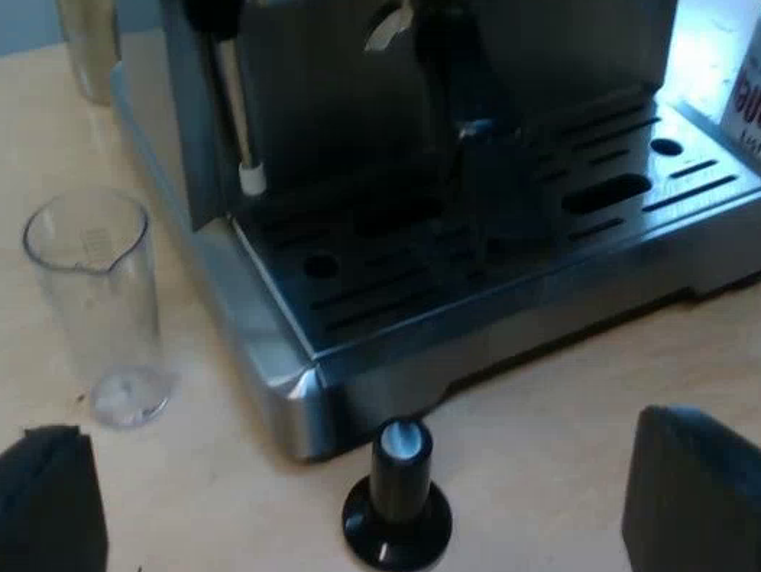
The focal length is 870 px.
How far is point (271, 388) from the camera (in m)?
0.395
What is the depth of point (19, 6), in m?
0.995
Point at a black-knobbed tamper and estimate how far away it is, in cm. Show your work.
Pixel: (398, 498)
Opposite edges: (349, 496), (443, 496)
Apparent size = 443 - 349 = 94 px
True size ~ 4.3 cm
Depth = focal length * true size / apparent size = 870 * 4.3 / 94 = 39.8 cm
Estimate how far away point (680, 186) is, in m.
0.486
